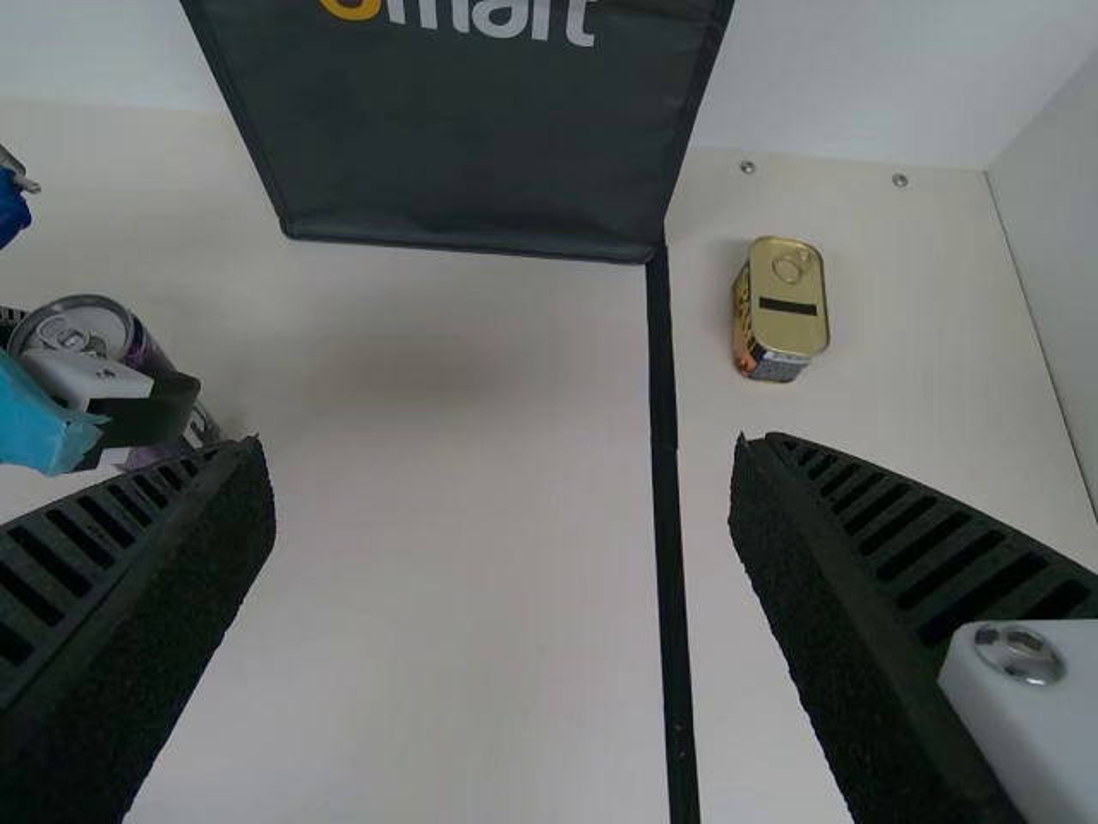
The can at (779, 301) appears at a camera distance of 0.481 meters.
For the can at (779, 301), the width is 0.065 meters.
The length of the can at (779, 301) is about 0.108 meters.
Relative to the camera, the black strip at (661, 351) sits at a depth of 0.509 meters.
